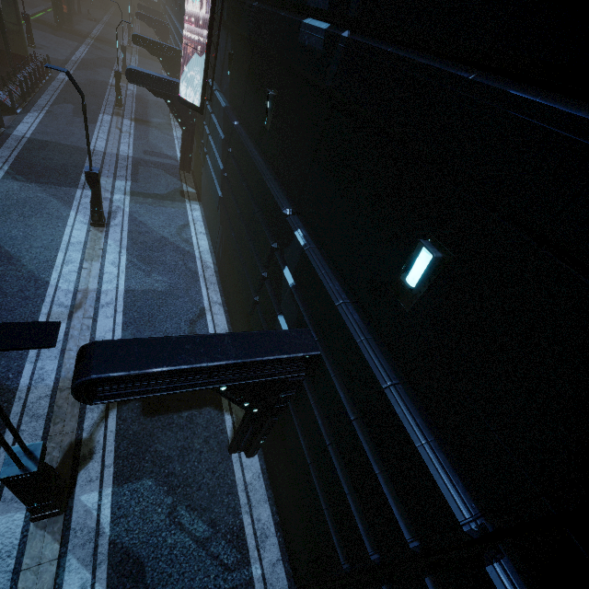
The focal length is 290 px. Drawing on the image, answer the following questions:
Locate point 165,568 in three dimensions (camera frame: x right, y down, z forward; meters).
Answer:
(-2.70, 5.72, 6.15)

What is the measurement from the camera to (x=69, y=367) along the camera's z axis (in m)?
8.37

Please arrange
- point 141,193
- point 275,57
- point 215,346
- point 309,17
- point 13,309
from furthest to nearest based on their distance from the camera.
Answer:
point 141,193 → point 13,309 → point 275,57 → point 309,17 → point 215,346

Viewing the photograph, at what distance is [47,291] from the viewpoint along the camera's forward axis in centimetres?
991

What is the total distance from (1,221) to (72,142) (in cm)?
894

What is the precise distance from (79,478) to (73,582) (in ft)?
6.07

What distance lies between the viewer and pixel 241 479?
25.5 feet

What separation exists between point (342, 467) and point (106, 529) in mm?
5482

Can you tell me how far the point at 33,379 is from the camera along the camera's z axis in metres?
7.88

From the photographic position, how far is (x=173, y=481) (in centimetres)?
726

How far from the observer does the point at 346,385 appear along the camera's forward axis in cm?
459

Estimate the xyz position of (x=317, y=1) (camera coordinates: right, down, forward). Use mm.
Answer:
(411, -5342, 5367)

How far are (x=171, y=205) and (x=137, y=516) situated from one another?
14.1 meters

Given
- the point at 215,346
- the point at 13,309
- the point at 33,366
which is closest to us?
the point at 215,346

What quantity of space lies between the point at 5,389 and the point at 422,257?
1016 centimetres

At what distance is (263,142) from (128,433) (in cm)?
869

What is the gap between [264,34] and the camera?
7695 millimetres

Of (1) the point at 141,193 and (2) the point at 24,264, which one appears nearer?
(2) the point at 24,264

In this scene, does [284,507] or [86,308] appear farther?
[86,308]

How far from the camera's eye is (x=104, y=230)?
12.9m

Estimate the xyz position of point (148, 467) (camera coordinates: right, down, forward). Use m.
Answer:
(-3.62, 4.30, 7.30)

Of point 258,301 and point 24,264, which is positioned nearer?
point 258,301

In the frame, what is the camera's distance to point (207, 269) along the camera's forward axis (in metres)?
13.3
